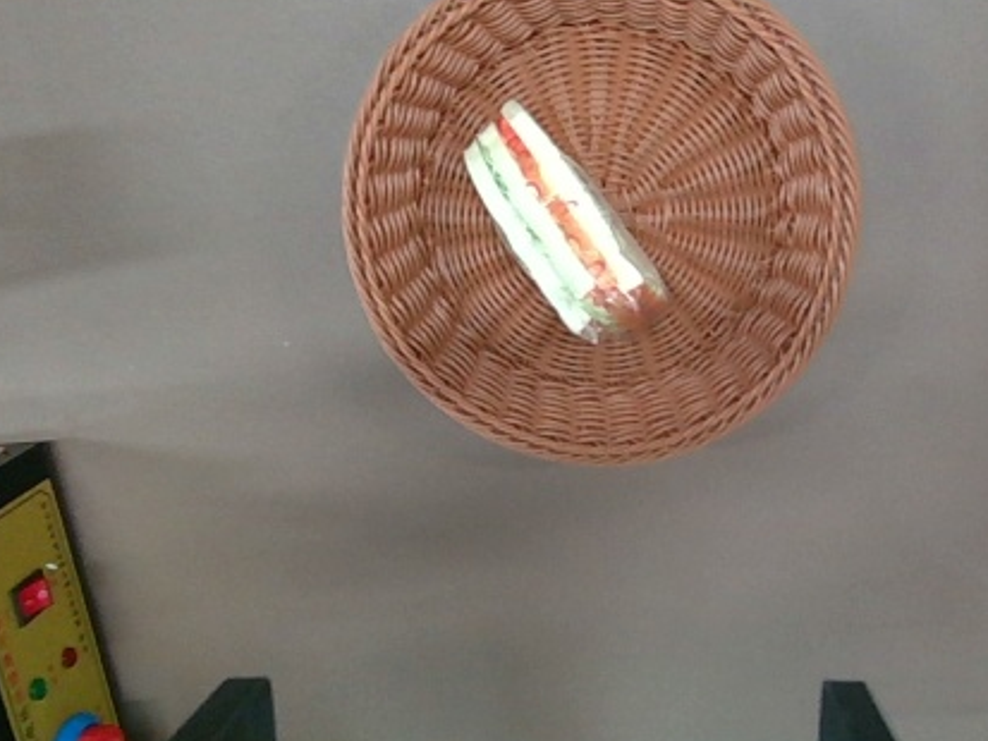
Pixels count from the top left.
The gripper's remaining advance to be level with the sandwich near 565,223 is 34.0 cm.
